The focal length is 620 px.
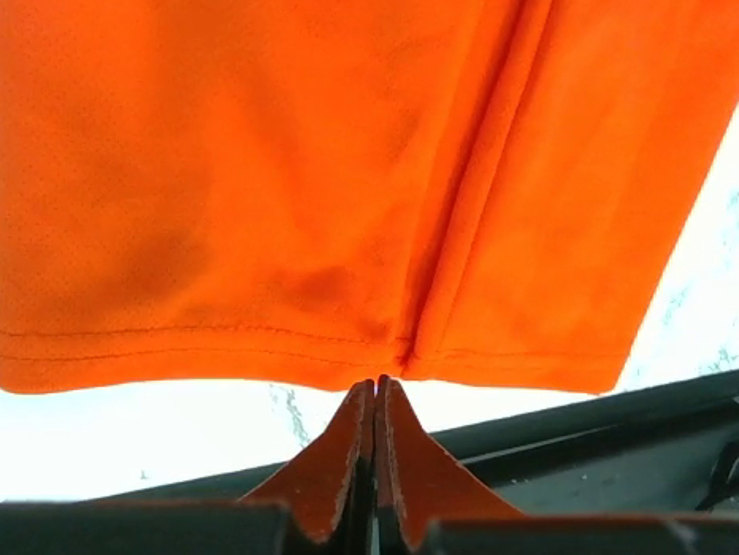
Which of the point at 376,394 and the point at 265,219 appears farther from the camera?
the point at 265,219

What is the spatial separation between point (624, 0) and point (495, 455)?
0.597ft

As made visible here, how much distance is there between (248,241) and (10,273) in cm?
5.7

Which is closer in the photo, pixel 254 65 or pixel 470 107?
pixel 254 65

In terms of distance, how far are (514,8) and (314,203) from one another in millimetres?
79

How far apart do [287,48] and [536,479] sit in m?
0.22

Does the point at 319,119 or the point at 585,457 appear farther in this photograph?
the point at 585,457

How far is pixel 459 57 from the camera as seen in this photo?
0.17m

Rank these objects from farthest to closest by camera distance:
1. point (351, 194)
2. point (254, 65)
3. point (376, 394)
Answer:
point (351, 194) > point (254, 65) > point (376, 394)

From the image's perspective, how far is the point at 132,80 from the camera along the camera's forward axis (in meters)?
0.14

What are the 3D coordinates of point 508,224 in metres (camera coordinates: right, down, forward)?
(0.045, -0.017, 0.203)

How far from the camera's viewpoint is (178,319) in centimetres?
16.9

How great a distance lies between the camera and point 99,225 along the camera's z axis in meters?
0.15

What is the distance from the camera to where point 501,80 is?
182 millimetres

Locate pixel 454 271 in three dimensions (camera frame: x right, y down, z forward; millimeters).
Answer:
(27, -2, 200)

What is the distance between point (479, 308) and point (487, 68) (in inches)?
2.93

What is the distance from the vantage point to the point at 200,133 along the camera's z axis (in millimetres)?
154

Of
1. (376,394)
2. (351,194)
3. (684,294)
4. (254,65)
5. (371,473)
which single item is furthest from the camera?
(684,294)

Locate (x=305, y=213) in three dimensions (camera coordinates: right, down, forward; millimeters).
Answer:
(-18, -18, 175)

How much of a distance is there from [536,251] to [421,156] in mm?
58

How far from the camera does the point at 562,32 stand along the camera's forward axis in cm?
18.0

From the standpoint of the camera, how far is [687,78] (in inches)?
8.25

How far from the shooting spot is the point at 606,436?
0.983ft
